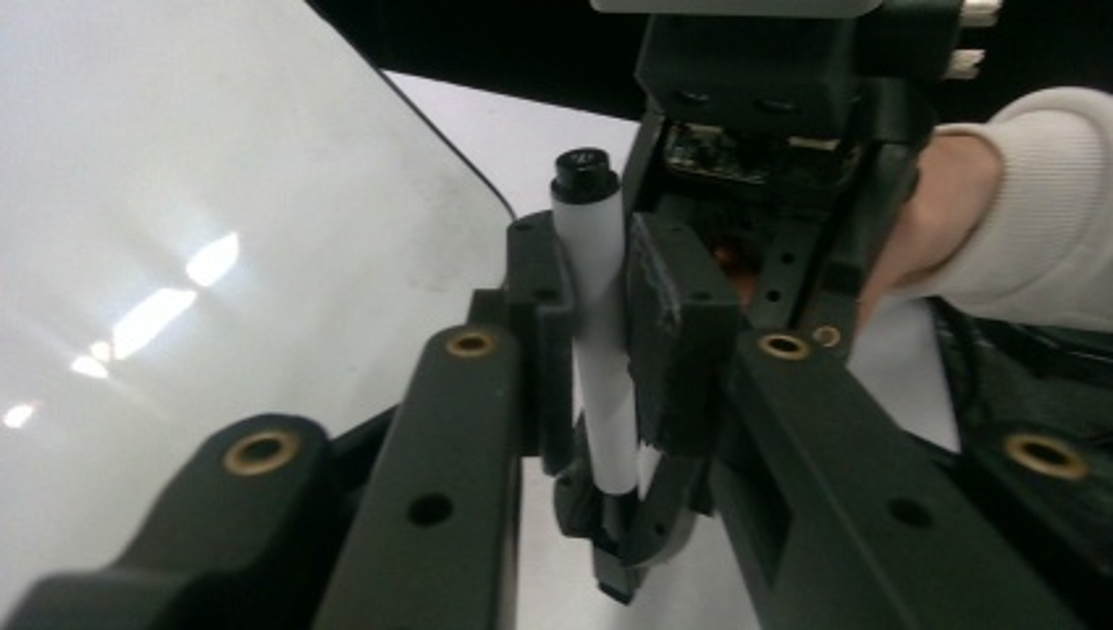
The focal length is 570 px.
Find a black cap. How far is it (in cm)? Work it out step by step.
Location: (586, 182)
Edge pixels: (557, 175), (615, 175)
Size in the image = 615 − 557 = 58 px
Actual size ≈ 1.0 cm
Distance = focal length × actual size ÷ size in the image = 570 × 1.0 ÷ 58 = 9.8 cm
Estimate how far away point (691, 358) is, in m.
0.08
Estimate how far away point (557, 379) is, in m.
0.08
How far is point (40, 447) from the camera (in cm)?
13.7
